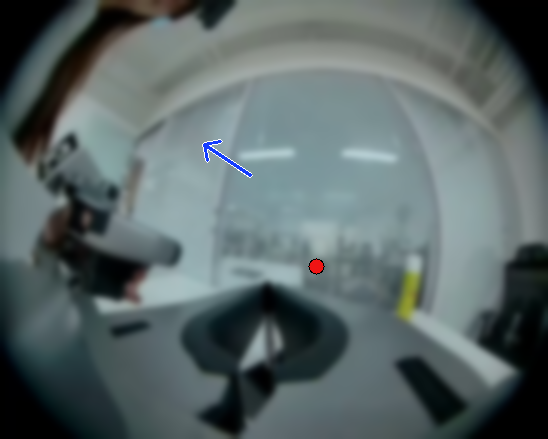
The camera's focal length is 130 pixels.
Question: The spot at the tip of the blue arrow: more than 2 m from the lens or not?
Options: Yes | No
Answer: No

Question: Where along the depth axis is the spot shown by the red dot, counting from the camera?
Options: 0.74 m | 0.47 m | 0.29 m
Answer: 0.47 m

